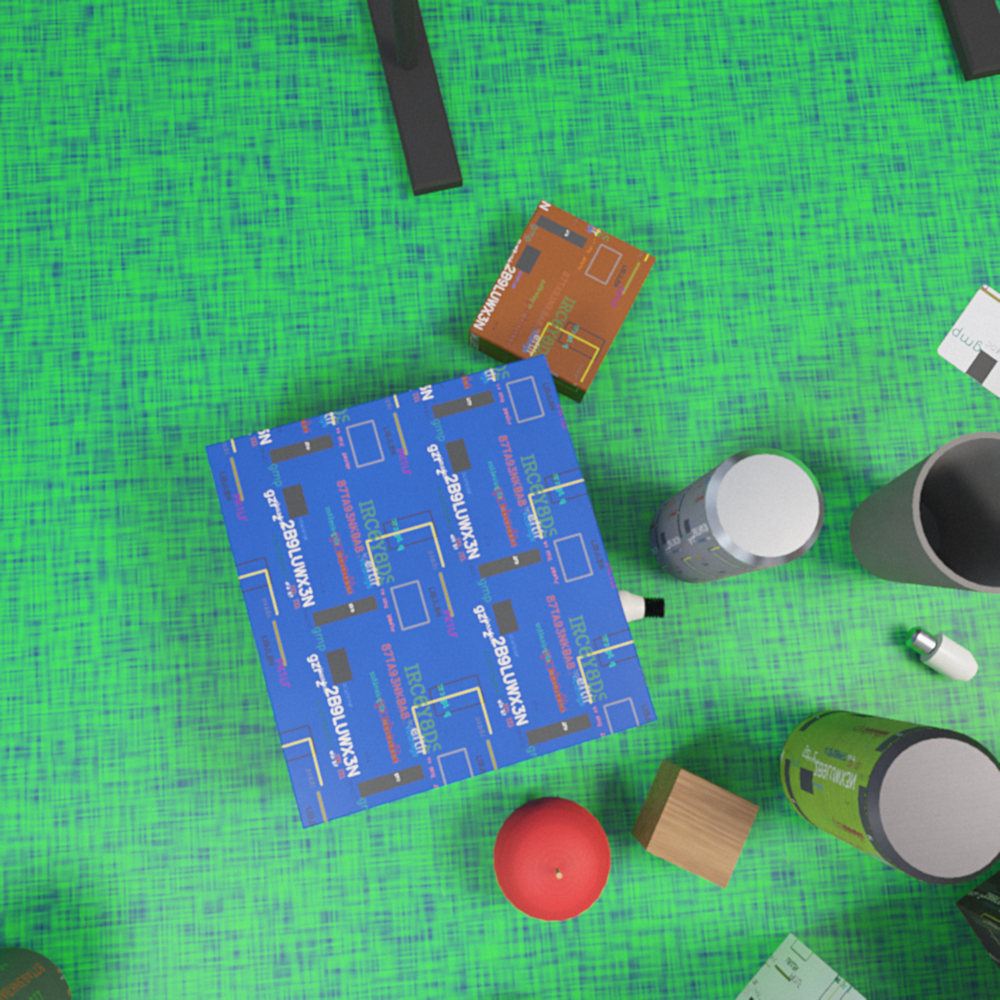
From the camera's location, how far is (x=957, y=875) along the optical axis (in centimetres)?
40.8

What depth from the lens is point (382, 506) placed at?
0.458 meters

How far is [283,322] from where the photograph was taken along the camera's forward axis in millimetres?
557

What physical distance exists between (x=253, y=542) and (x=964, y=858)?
1.134 ft

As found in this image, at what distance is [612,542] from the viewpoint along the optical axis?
0.546 meters

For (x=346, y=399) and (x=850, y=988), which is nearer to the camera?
(x=850, y=988)

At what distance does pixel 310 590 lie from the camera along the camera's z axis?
0.451 meters

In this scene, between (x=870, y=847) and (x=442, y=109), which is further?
(x=442, y=109)

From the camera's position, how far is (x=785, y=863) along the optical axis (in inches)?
20.64

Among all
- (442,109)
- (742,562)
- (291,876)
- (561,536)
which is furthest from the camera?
(442,109)

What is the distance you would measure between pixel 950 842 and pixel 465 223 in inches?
16.17

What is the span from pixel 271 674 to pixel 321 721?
3.2cm

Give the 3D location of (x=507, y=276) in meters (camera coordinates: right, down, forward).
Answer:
(0.004, -0.125, 0.536)

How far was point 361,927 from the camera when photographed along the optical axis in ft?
1.674

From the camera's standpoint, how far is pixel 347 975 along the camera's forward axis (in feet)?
1.662

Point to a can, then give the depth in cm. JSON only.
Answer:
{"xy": [738, 518], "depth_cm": 41.5}

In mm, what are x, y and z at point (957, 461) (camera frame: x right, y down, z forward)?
(236, -20, 493)

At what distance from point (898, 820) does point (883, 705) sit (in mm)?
138
